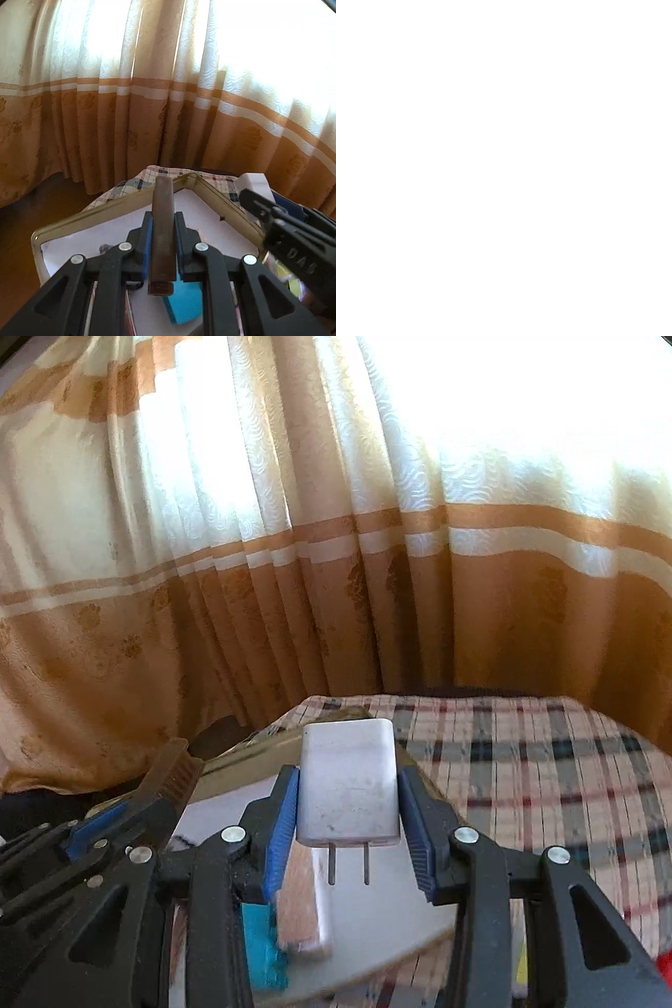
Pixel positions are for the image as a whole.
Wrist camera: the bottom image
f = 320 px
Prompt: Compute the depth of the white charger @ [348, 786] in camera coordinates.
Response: 10.6 centimetres

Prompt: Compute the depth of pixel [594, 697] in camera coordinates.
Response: 32.6 centimetres

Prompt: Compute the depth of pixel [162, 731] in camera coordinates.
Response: 103.3 centimetres

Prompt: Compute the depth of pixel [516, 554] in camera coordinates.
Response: 34.9 centimetres

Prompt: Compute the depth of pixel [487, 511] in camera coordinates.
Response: 31.8 centimetres

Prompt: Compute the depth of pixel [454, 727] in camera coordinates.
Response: 29.3 centimetres

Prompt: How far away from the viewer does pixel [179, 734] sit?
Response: 111.2 centimetres

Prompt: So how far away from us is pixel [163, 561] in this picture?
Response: 96.9 centimetres

